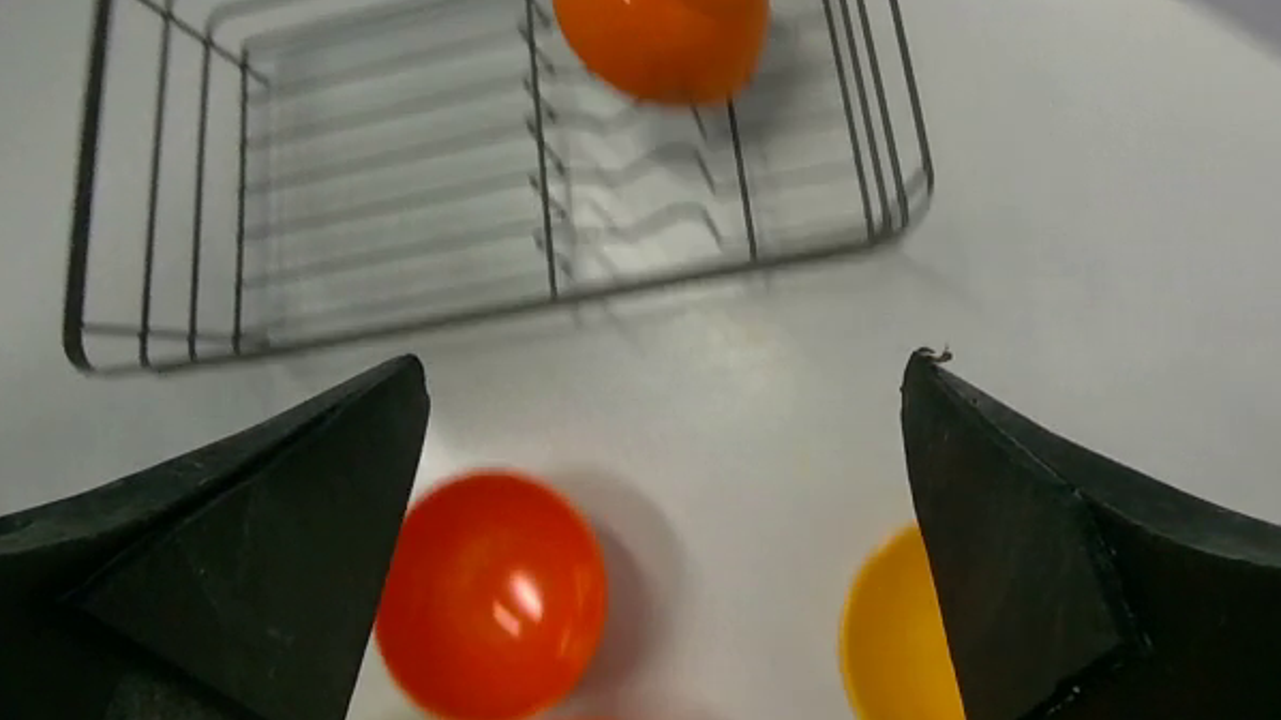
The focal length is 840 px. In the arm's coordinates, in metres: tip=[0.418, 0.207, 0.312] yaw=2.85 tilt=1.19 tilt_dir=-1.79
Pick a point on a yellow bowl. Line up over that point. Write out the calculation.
Yellow bowl: at (894, 648)
Spot straight below the gripper: (785, 487)
Offset right in the image ≈ 0.048 m
Offset up in the image ≈ -0.071 m
Image right, in the arm's axes = (cos(yaw), sin(yaw)) = (cos(2.85), sin(2.85)) = (-0.958, 0.287)
Image up, in the arm's axes = (-sin(yaw), cos(yaw)) = (-0.287, -0.958)
Move = offset right × image right + offset up × image up = 0.048 × (-0.958, 0.287) + (-0.071) × (-0.287, -0.958) = (-0.026, 0.082) m
Target = tip + move = (0.418, 0.207) + (-0.026, 0.082) = (0.392, 0.289) m
Length of the move = √((-0.026)² + 0.082²) = 0.086 m
Lined up before moving (within 0.02 m)? 0.086 ≥ 0.02, so no
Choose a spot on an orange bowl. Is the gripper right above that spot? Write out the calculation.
Orange bowl: at (493, 594)
Spot straight below the gripper: (785, 487)
Offset right in the image ≈ -0.144 m
Offset up in the image ≈ -0.052 m
Image right, in the arm's axes = (cos(yaw), sin(yaw)) = (cos(2.85), sin(2.85)) = (-0.958, 0.287)
Image up, in the arm's axes = (-sin(yaw), cos(yaw)) = (-0.287, -0.958)
Move = offset right × image right + offset up × image up = -0.144 × (-0.958, 0.287) + (-0.052) × (-0.287, -0.958) = (0.153, 0.008) m
Target = tip + move = (0.418, 0.207) + (0.153, 0.008) = (0.571, 0.215) m
Length of the move = √(0.153² + 0.008²) = 0.153 m
Lined up (within 0.02 m)? 0.153 ≥ 0.02, so no
